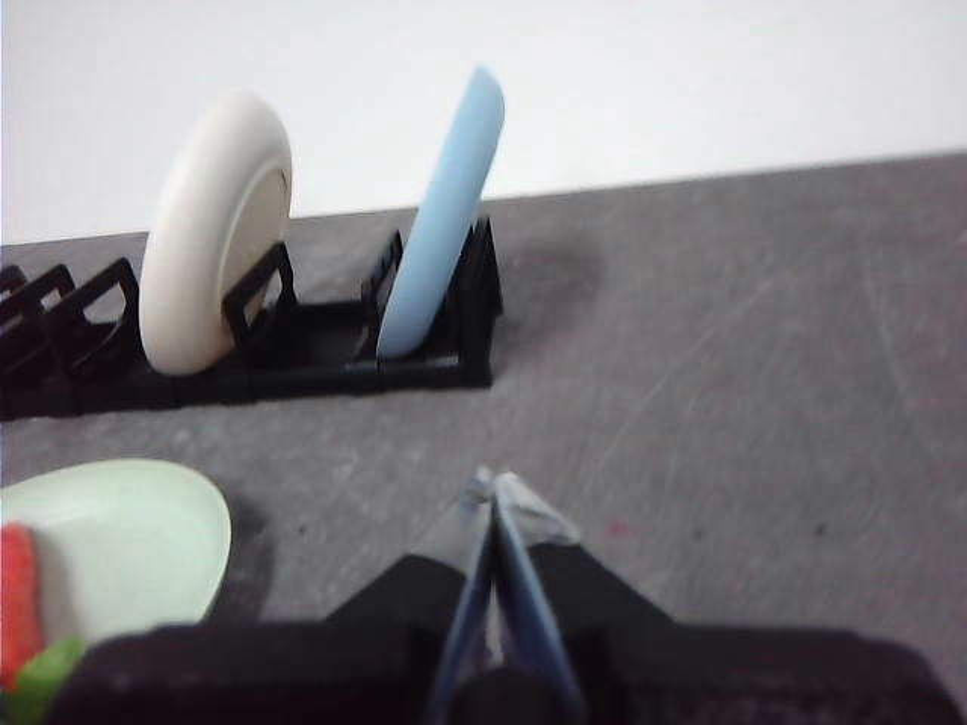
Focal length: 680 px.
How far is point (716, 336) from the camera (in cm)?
45.3
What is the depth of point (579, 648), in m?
0.07
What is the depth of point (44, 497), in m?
0.38
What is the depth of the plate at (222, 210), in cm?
43.0
